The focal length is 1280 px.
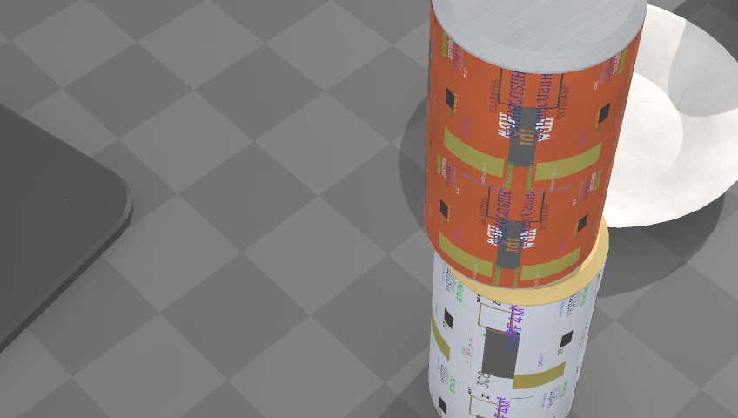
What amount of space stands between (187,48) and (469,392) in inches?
11.30

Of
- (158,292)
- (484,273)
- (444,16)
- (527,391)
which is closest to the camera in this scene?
(444,16)

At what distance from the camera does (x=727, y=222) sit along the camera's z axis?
63.9 cm

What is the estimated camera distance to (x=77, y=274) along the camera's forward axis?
0.620m

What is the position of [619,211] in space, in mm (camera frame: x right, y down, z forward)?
(122, 1, 626)

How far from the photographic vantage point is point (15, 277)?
61.2cm

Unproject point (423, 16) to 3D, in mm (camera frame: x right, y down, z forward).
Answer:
(31, -110, 731)

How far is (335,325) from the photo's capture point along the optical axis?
1.986ft

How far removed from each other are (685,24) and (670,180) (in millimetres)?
100

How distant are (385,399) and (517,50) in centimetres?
24.8

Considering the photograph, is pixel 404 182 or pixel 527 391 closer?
pixel 527 391

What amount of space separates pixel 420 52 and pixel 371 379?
0.209m

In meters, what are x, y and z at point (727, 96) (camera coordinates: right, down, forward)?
(0.187, -0.059, 0.668)

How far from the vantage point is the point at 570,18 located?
0.382 metres

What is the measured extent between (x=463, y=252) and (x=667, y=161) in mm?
237

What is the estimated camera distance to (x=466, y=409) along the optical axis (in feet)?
1.786

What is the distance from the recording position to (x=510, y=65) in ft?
1.232

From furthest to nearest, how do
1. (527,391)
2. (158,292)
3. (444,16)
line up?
(158,292) → (527,391) → (444,16)

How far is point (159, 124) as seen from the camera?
683 millimetres

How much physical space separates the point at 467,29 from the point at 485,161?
51 mm

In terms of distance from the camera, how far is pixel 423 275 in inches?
24.48
